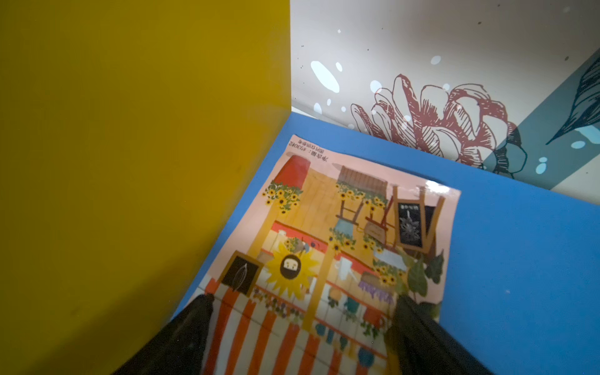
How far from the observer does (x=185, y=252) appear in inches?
3.60

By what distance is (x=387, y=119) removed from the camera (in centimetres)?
36.0

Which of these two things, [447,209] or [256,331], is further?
[447,209]

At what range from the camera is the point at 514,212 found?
13.1cm

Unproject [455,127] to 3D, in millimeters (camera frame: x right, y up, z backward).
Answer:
(230, 80, -313)

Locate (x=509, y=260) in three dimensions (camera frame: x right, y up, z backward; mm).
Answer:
(114, -38, -115)

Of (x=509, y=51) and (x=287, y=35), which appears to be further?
(x=509, y=51)

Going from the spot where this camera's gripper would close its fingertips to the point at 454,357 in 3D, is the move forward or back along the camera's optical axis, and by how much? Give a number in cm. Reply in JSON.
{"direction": "back", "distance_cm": 3.3}

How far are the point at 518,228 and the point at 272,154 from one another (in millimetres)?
157

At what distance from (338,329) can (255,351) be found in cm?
3.7

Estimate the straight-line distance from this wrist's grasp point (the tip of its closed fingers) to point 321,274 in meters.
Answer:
0.02

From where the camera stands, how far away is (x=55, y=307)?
49mm

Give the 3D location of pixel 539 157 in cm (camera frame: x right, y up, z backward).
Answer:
(32.1, 3.4, -28.3)

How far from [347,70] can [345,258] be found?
0.32 meters

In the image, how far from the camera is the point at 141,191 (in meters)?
0.06

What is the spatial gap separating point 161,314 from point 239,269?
0.04 metres

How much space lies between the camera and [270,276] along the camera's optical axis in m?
0.10

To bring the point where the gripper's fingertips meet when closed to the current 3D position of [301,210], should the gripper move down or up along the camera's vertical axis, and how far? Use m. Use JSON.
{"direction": "up", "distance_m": 0.037}

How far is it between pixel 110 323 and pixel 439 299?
0.13m

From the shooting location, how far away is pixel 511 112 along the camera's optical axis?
270 millimetres

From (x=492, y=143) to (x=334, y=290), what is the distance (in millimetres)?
343

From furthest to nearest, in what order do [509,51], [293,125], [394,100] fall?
[394,100] > [509,51] > [293,125]

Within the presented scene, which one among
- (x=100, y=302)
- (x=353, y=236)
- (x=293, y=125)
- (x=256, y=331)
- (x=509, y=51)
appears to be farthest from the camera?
(x=509, y=51)

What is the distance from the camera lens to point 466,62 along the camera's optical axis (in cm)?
26.3

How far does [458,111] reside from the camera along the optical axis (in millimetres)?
299

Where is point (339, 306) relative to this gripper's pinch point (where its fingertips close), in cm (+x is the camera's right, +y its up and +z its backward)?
(1.7, -0.2, -0.2)

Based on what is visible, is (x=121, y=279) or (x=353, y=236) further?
(x=353, y=236)
